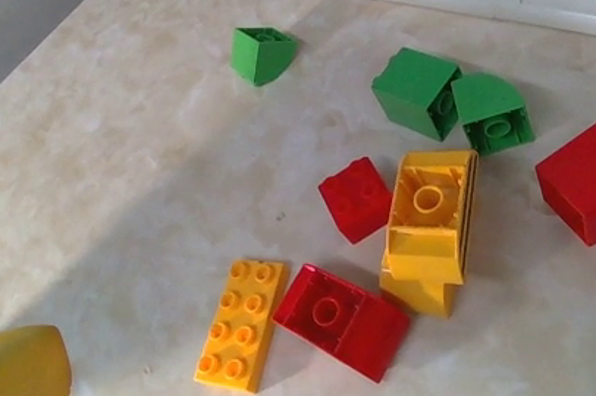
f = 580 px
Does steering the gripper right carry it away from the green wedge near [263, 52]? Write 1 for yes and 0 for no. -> 1
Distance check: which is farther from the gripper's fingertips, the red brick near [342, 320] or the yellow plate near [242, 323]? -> yellow plate
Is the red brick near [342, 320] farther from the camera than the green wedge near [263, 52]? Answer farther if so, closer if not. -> closer
